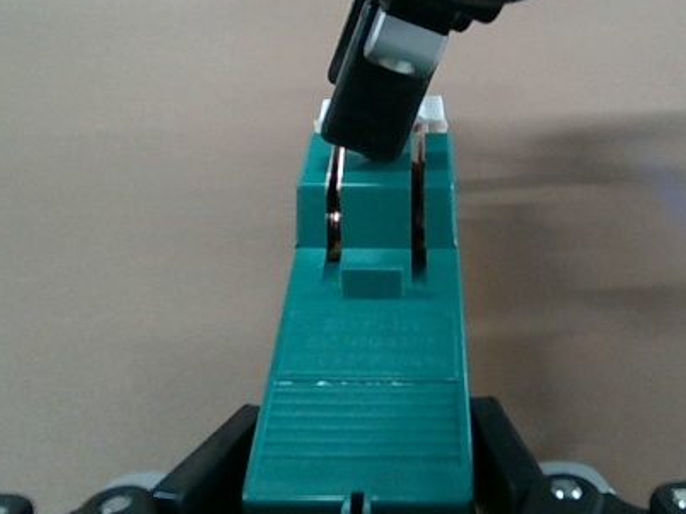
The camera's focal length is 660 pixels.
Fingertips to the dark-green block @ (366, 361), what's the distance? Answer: roughly 33 millimetres
